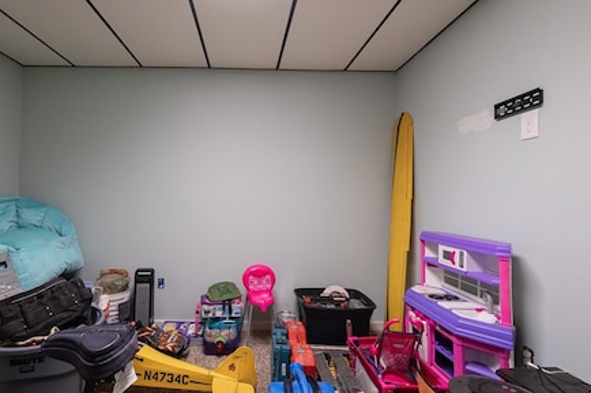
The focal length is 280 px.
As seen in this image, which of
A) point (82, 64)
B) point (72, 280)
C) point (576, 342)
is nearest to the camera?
point (576, 342)

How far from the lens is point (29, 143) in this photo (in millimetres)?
2217

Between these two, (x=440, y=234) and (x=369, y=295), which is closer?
(x=440, y=234)

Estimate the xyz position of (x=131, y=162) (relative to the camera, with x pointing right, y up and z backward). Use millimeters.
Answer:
(-1589, 327, -2407)

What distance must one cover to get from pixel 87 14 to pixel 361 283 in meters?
3.09

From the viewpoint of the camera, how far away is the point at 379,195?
9.38ft

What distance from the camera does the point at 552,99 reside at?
151 centimetres

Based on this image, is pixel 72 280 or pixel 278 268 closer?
pixel 72 280

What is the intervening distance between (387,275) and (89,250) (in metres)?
2.84

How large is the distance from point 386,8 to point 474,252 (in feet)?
5.09

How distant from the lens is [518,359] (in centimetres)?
165

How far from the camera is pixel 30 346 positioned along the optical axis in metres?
1.21

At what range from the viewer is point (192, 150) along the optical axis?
2521mm

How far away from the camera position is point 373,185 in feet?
9.34

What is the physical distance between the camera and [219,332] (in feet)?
7.29

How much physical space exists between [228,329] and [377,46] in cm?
258

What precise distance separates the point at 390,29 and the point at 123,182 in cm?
254

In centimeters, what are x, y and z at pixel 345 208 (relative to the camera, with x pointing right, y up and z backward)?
(41, -11, -281)

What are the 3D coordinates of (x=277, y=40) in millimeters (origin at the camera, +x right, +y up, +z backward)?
(-176, 1195, -2126)

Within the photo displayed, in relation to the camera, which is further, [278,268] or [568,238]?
[278,268]

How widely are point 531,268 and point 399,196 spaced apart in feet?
3.81

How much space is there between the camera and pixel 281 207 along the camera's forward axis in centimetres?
270

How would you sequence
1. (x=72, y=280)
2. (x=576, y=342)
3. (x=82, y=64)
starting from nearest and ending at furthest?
(x=576, y=342) → (x=72, y=280) → (x=82, y=64)
